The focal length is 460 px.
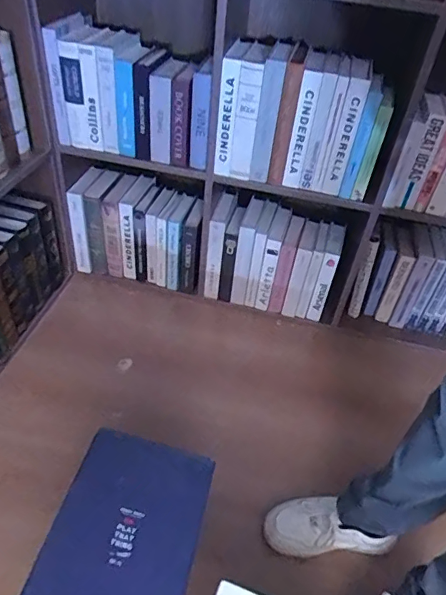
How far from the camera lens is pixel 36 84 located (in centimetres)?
101.2

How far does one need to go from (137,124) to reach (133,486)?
80.3 cm

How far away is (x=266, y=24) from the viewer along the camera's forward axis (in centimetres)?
111.2

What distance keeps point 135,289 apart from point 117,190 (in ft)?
0.961

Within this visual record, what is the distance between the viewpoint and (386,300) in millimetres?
1315

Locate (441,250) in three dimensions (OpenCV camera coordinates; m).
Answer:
(0.566, -0.120, 1.199)

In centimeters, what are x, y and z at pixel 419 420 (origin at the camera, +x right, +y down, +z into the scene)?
(31.9, 20.0, 75.3)

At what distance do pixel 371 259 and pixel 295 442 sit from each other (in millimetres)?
524

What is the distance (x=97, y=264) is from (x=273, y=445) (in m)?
0.728

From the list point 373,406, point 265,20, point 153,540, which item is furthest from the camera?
point 373,406

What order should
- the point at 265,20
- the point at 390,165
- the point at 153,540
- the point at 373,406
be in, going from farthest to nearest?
the point at 373,406 → the point at 265,20 → the point at 390,165 → the point at 153,540

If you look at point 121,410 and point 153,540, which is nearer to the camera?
point 153,540

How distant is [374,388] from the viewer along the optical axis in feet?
4.207

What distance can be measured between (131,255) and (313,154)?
600 millimetres

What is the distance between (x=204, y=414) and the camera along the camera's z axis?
3.949 ft

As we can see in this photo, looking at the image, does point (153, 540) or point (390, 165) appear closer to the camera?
point (153, 540)

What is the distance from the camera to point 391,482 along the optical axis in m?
0.796

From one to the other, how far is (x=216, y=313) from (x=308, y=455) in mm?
489

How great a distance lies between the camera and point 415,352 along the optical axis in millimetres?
1321

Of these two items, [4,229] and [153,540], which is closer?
[153,540]

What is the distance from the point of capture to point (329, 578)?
2.917 feet

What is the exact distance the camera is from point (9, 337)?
45.22 inches

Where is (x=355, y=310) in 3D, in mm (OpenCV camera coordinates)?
(387, 39, 1360)
